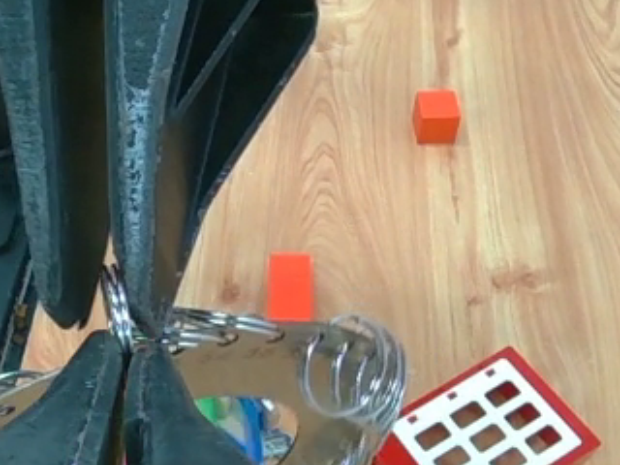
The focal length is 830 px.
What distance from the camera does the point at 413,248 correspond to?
20.76 inches

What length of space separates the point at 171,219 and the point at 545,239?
0.429 meters

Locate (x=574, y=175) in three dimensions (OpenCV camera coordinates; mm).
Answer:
(165, -36, 570)

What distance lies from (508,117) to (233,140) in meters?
0.463

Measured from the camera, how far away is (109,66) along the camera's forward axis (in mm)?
133

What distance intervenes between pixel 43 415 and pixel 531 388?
1.216 ft

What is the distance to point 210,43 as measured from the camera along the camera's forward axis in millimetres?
147

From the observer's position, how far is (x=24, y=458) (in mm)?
86

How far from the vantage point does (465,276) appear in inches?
20.39

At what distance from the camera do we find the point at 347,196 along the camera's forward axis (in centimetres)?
55.0

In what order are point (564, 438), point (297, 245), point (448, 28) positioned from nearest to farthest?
point (564, 438)
point (297, 245)
point (448, 28)

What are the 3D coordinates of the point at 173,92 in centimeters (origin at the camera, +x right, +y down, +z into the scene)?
(-2.3, -2.3, 13.6)

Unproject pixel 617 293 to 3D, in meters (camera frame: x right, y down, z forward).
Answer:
(0.174, 0.036, 0.517)

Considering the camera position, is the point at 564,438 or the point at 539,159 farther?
the point at 539,159

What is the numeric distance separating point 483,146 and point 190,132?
0.456 m

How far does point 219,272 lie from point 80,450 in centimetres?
42.1

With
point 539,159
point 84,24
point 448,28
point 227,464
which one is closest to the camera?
point 227,464

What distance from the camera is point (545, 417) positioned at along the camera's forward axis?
430 millimetres

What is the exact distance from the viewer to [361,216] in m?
0.540

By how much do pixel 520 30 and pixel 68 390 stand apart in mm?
598

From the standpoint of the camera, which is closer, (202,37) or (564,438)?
(202,37)

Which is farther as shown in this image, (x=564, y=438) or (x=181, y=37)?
(x=564, y=438)

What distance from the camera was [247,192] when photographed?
547mm
